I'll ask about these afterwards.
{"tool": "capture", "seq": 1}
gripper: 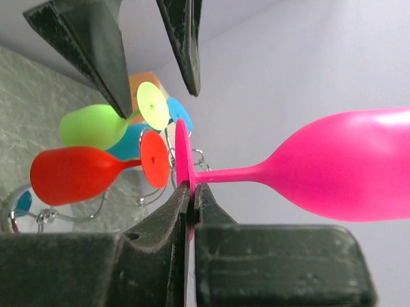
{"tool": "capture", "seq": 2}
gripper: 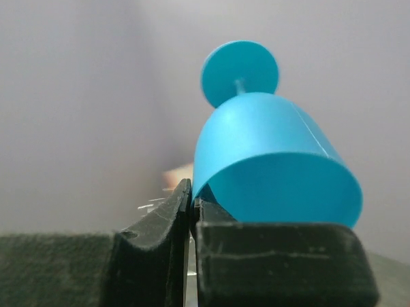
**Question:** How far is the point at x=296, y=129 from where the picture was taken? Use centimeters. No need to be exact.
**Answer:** 12

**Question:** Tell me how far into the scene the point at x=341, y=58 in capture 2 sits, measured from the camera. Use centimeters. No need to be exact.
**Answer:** 54

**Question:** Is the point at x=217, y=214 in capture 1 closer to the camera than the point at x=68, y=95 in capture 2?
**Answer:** yes

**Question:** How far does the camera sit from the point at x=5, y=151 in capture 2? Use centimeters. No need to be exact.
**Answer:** 67

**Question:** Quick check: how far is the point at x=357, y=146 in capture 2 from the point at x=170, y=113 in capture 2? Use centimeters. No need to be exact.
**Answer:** 57

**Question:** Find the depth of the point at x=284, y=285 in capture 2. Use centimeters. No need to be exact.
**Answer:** 3

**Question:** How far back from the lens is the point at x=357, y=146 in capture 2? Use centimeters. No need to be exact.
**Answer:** 62

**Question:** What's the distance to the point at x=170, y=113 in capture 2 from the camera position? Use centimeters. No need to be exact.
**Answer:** 92

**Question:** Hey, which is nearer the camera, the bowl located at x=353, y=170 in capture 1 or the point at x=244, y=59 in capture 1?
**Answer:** bowl located at x=353, y=170 in capture 1

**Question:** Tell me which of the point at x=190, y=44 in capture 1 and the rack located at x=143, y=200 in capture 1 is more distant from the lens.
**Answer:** rack located at x=143, y=200 in capture 1

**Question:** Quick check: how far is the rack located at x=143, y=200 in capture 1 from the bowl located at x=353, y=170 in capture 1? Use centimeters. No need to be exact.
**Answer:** 81

